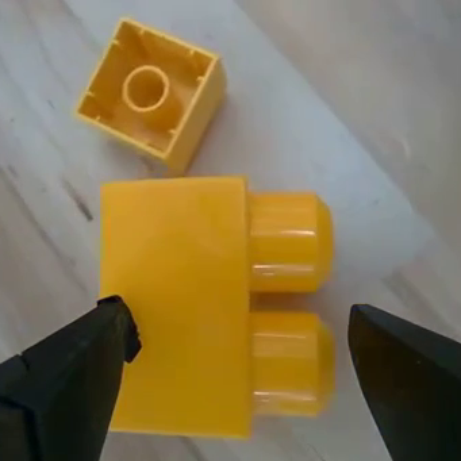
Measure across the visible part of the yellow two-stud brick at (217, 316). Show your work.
Actual size ≈ 6.1 cm
Edges: (215, 176), (219, 437)
Size in the image = √((219 - 215)² + (437 - 176)²) = 261 px
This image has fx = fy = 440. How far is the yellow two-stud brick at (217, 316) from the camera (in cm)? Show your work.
Depth = focal length × actual size / size in the image = 440 × 6.1 / 261 = 10.3 cm
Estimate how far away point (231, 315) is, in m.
0.102
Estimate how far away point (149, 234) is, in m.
0.105
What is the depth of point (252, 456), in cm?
13.1
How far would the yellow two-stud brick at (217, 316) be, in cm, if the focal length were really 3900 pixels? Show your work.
Depth = focal length × actual size / size in the image = 3900 × 6.1 / 261 = 91.1 cm
